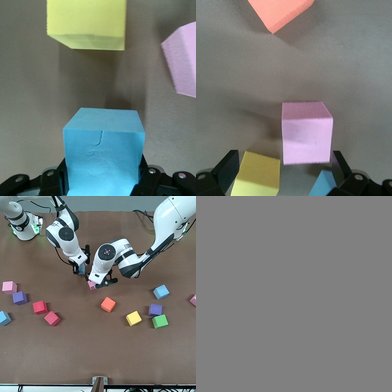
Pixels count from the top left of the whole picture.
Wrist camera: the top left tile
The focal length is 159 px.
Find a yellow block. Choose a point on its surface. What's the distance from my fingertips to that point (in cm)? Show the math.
Where the fingertips would meet: at (105, 156), depth ≈ 16.4 cm
Yellow block: at (85, 25), depth ≈ 12.1 cm
Forward = object depth - fingertip depth = 12.1 - 16.4 = -4.3 cm
Right of the fingertips ≈ -1.2 cm
Down from the fingertips ≈ -11.6 cm
Distance = √(forward² + right² + down²) = √((-4.3)² + (-1.2)² + (-11.6)²) = 12.4 cm
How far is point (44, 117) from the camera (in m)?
0.196
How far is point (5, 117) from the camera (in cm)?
19.9
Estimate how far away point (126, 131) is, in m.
0.112
